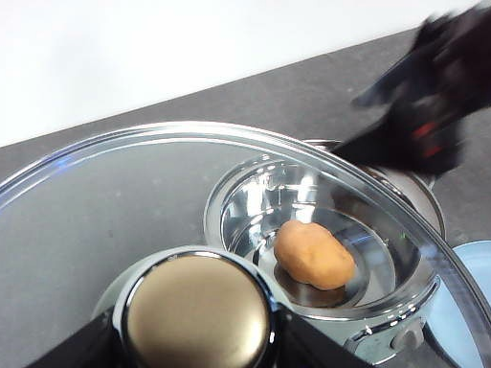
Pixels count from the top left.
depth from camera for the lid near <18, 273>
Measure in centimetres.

61.1 centimetres

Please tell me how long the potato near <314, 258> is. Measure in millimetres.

92 millimetres

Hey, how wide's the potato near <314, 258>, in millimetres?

62 millimetres

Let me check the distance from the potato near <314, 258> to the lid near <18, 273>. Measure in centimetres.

40.4 centimetres

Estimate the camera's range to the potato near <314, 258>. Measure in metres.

0.461 metres

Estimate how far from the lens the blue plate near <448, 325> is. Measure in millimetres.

492 millimetres

